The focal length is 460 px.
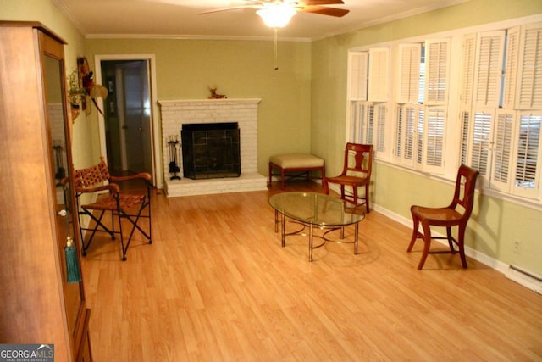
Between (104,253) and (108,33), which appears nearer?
(104,253)

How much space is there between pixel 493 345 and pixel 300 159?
4.59 metres

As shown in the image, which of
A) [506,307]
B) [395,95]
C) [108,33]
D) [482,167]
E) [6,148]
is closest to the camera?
[6,148]

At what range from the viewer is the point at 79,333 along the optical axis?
2.15 meters

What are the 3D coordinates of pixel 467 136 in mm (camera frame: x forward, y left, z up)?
(4293, -1835, 418)

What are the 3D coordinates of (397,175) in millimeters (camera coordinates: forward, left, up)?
(5488, -1508, 71)

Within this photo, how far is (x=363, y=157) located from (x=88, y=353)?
4.40m

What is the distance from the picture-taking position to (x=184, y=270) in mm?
4129

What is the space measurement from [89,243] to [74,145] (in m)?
1.03

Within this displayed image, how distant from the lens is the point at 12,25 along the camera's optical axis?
5.57 feet

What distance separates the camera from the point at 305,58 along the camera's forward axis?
766 cm

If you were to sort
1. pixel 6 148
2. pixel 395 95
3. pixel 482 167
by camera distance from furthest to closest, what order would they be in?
pixel 395 95, pixel 482 167, pixel 6 148

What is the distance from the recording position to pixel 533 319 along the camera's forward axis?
3.22m

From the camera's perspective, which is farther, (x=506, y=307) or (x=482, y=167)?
(x=482, y=167)

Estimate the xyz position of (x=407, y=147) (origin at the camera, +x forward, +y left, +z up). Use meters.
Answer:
(5.23, -1.55, 0.37)

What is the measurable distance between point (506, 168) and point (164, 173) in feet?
16.3

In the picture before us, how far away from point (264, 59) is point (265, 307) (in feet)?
16.4

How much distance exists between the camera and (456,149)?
445 centimetres

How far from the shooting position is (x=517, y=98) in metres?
3.71

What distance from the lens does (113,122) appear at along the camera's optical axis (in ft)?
27.7

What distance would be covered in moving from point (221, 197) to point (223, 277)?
2.85 metres

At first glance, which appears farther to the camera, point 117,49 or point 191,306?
point 117,49

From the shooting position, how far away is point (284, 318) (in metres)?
3.27
